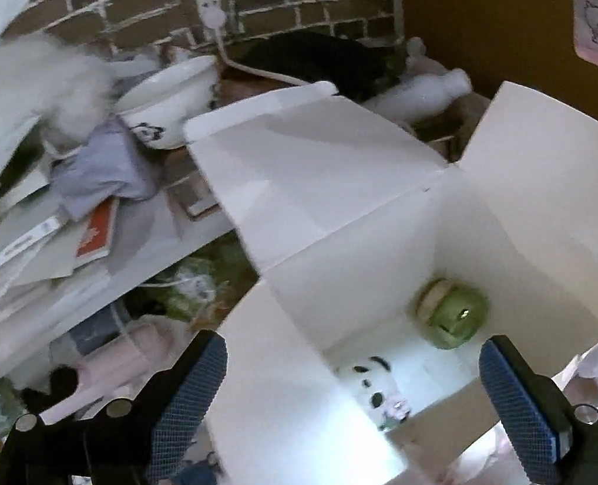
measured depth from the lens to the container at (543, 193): 17.6 cm
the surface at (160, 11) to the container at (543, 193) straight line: 57.6 cm
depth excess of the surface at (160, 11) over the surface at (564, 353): 27.1 cm
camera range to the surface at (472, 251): 25.3 cm
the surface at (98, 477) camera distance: 5.4 cm
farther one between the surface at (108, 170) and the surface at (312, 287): The surface at (108, 170)
